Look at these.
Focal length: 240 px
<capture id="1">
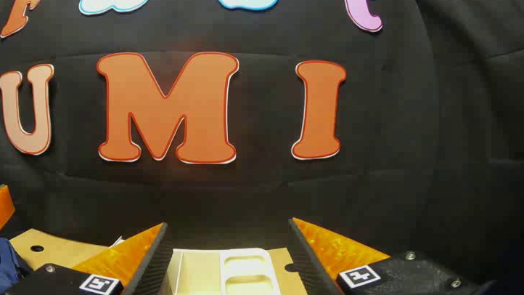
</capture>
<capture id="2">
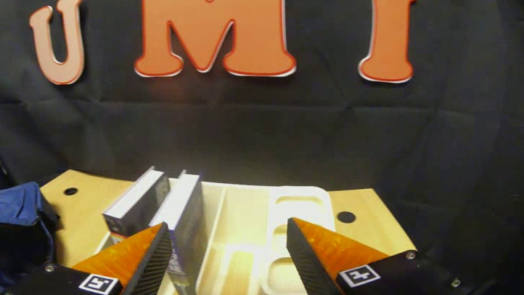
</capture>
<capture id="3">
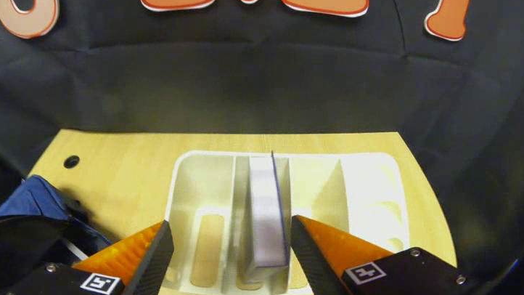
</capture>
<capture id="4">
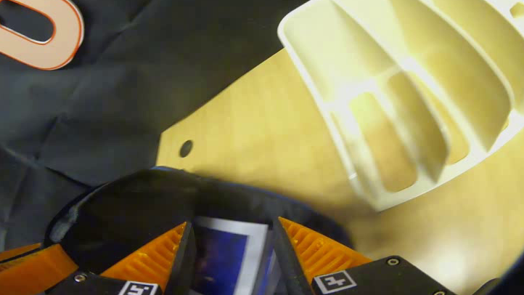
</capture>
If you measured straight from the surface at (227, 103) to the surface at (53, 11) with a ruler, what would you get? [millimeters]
463 mm
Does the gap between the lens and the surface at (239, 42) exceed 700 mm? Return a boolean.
false
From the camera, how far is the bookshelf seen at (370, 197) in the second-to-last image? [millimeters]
310 mm
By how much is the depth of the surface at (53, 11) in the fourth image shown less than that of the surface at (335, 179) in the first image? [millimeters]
443 mm
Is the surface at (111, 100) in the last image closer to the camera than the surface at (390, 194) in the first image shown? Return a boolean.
true
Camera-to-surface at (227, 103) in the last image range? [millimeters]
542 mm
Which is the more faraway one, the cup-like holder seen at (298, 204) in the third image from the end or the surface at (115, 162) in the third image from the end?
the surface at (115, 162) in the third image from the end
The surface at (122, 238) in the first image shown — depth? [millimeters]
576 mm
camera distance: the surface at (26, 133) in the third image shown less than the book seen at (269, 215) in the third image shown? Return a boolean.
false
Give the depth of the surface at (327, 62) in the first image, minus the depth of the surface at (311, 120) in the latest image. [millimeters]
220 mm
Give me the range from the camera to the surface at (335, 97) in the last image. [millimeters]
343 mm
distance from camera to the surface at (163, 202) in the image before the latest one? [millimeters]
421 mm
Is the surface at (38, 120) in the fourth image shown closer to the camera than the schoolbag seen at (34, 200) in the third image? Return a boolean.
false
